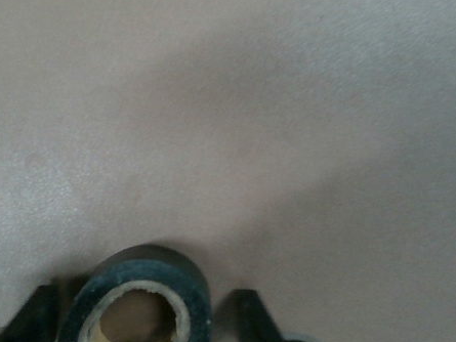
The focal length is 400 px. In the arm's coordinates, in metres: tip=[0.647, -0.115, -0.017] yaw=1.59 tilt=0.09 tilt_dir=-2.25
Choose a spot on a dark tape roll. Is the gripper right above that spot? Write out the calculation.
Dark tape roll: pixel (137, 336)
Where the gripper would land: (146, 320)
Offset right in the picture: about -0.001 m
Offset up in the picture: about 0.001 m
Picture right, in the arm's axes = (cos(yaw), sin(yaw)) = (cos(1.59), sin(1.59)) = (-0.019, 1.000)
Picture up, in the arm's axes = (-sin(yaw), cos(yaw)) = (-1.000, -0.019)
Move = offset right * picture right + offset up * picture up = -0.001 * (-0.019, 1.000) + 0.001 * (-1.000, -0.019) = (-0.001, -0.001) m
Goal = tip + move = (0.647, -0.115) + (-0.001, -0.001) = (0.646, -0.116) m
Length of the move = sqrt((-0.001)^2 + (-0.001)^2) = 0.001 m
Lined up (within 0.02 m)? 0.001 < 0.02, so yes
